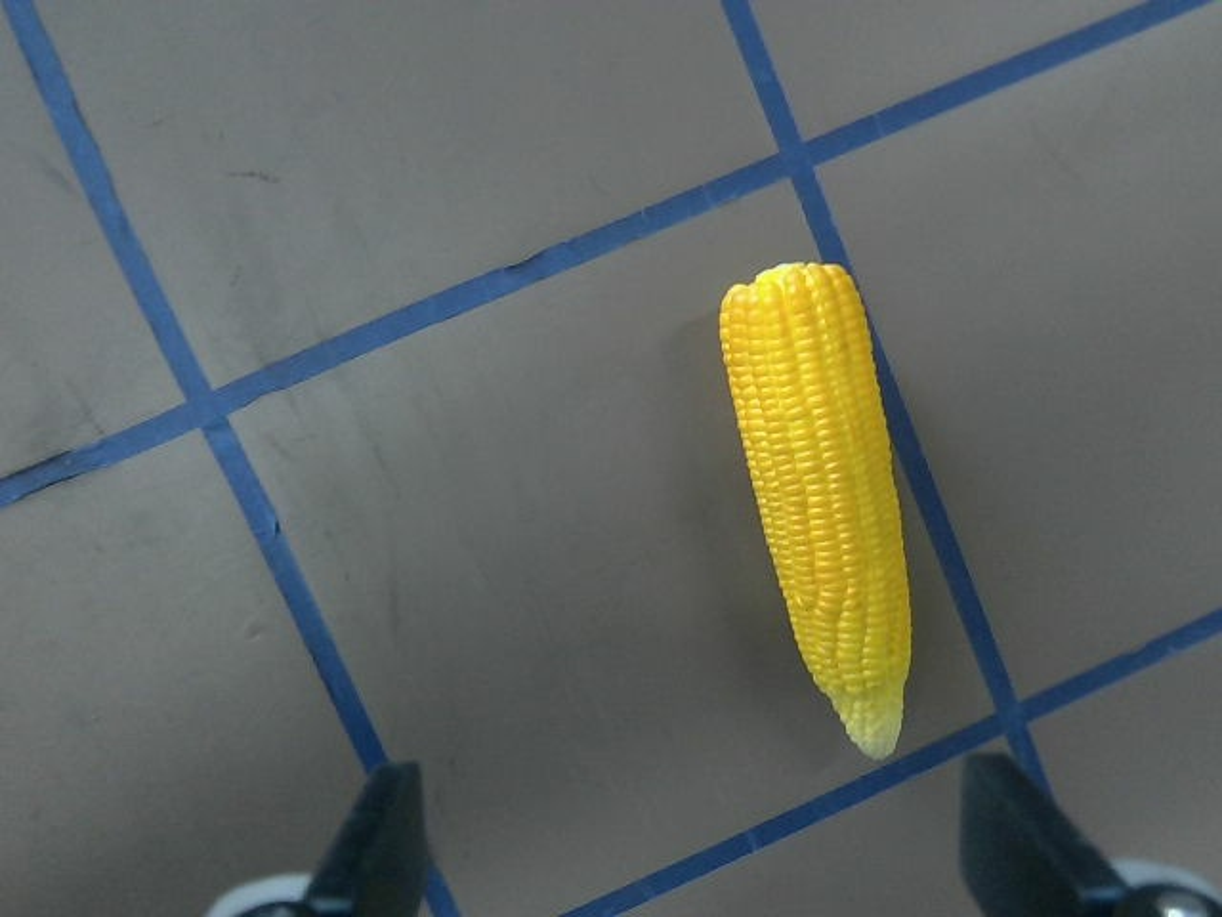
(1) Is the corn at (795,333)'s width under 0.03 m? True or false?
Solution: false
(2) Camera-to-corn at (795,333) range? Roughly is fine. Reply in plain English.
Solution: Close to 0.31 m.
(3) How long is the corn at (795,333) physically? Roughly is fine. Reply in plain English.
Solution: It's 0.19 m long.
